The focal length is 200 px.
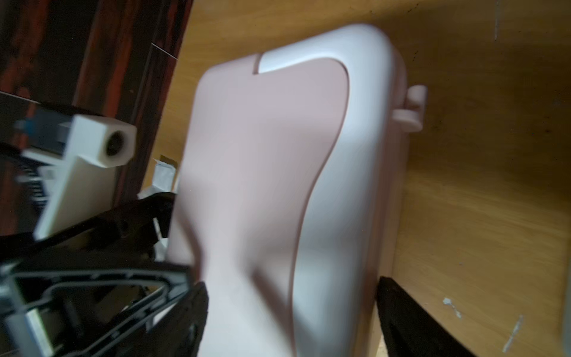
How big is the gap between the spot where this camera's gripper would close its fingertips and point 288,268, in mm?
10

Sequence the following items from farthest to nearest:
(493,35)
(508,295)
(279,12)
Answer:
(279,12) > (493,35) > (508,295)

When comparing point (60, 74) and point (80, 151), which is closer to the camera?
point (80, 151)

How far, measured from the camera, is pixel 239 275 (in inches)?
4.40

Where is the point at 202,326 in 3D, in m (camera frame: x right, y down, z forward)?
(-0.041, 0.067, 0.095)

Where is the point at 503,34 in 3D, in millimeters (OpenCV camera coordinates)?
(196, -122, 182)

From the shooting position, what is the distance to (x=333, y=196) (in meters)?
0.09

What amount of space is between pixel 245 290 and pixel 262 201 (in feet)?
0.16

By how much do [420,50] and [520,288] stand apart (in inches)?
8.78

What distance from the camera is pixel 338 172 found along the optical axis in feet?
0.28

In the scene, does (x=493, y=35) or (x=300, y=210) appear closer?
(x=300, y=210)

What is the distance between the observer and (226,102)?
0.427 ft

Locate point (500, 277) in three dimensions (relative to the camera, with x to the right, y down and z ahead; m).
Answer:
(0.173, 0.077, 0.163)

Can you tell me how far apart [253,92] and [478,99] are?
210 millimetres

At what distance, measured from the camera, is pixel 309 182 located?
0.09m

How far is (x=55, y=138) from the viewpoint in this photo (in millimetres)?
135

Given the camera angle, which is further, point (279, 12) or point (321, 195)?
point (279, 12)

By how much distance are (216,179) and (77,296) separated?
9.5cm

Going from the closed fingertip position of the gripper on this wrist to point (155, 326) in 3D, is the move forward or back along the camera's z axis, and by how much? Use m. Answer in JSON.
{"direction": "back", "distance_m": 0.025}

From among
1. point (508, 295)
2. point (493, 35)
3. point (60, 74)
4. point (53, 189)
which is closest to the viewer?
point (53, 189)

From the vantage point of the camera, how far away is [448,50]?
8.03 inches

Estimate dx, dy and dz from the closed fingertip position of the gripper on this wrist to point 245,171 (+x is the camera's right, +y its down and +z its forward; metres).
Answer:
(-0.025, -0.054, 0.016)

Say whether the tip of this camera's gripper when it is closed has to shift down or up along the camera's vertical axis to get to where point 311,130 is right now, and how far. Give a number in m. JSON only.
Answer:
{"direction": "up", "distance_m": 0.071}

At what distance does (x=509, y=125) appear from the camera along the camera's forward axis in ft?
0.56

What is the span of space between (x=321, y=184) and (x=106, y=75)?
681 millimetres

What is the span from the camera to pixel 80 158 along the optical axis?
0.14 metres

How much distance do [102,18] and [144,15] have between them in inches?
3.76
